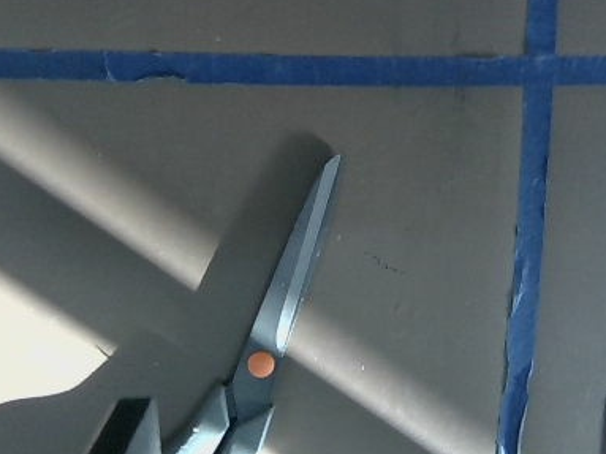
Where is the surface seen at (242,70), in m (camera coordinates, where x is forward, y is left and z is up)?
(0.250, 0.020, 0.053)

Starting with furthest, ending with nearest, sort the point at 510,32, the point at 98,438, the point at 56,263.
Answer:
1. the point at 56,263
2. the point at 510,32
3. the point at 98,438

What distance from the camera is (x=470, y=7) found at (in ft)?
0.798

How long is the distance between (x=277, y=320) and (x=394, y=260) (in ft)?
0.156

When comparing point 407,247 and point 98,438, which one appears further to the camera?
point 407,247

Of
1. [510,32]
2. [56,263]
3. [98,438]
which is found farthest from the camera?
[56,263]

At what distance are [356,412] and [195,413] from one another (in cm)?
6.1

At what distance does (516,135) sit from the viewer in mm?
253

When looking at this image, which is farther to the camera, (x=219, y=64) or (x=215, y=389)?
(x=215, y=389)

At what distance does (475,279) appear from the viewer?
0.266 m

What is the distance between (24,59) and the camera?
251mm

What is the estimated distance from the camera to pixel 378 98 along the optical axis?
0.251 m

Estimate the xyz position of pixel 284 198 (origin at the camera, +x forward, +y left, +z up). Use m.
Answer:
(0.260, 0.007, 0.010)

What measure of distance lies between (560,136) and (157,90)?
0.456 feet

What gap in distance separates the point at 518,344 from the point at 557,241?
0.135 feet

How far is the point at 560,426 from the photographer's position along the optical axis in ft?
0.915

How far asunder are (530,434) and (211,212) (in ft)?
0.483

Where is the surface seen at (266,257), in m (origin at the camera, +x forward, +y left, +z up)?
(0.266, 0.013, -0.011)

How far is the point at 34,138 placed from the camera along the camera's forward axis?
257 millimetres

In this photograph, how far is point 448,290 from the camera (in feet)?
0.876

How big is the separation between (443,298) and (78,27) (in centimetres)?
15.7

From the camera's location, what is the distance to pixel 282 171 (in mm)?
258
